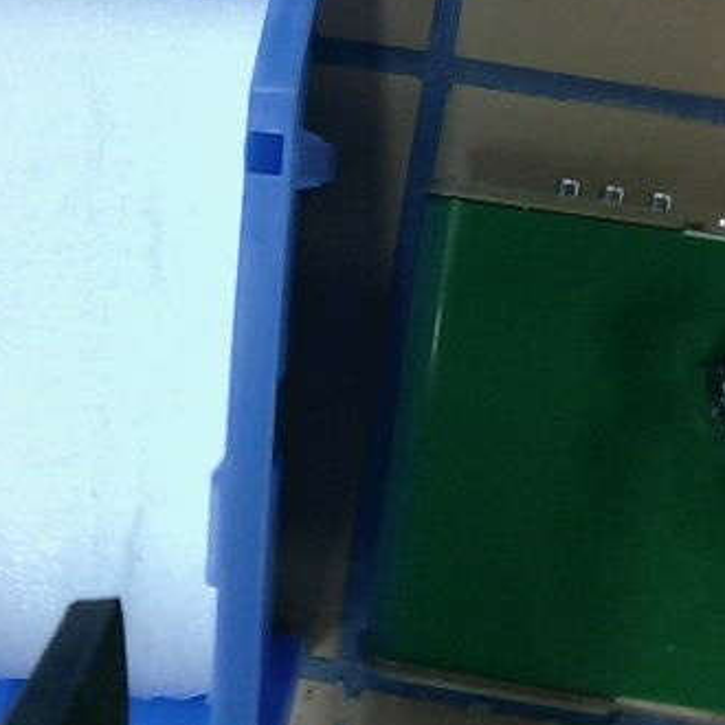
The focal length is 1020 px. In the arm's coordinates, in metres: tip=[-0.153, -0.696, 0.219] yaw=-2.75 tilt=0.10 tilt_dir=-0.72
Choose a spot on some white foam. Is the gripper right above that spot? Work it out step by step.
White foam: at (31, 132)
Where the gripper would land: (415, 420)
Gap right in the image ≈ -0.133 m
Gap up in the image ≈ 0.097 m
Image right, in the arm's axes = (cos(yaw), sin(yaw)) = (cos(-2.75), sin(-2.75)) = (-0.924, -0.382)
Image up, in the arm's axes = (-sin(yaw), cos(yaw)) = (0.382, -0.924)
Move = gap right × image right + gap up × image up = -0.133 × (-0.924, -0.382) + 0.097 × (0.382, -0.924) = (0.160, -0.039) m
Goal = tip + move = (-0.153, -0.696) + (0.160, -0.039) = (0.007, -0.735) m
Length of the move = √(0.160² + (-0.039)²) = 0.165 m
Lined up (within 0.02 m)? 0.165 ≥ 0.02, so no
